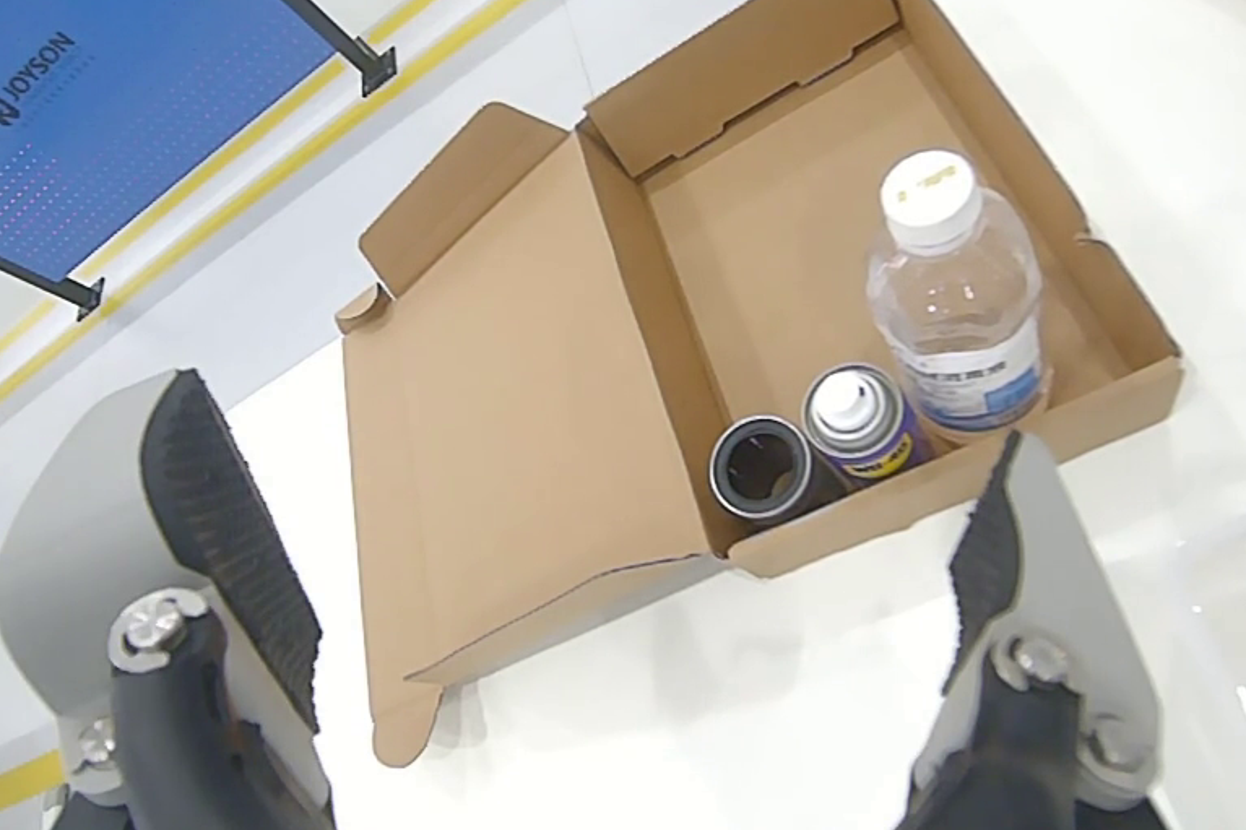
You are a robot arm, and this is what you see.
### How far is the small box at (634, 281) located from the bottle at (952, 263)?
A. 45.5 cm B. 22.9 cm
B.

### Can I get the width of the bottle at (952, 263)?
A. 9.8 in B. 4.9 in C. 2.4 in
C.

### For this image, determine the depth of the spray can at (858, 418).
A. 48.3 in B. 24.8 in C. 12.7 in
C.

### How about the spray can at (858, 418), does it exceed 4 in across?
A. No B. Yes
A.

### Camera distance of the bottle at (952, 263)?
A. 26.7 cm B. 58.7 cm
A.

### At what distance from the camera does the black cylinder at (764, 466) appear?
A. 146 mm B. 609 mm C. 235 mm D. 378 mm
D.

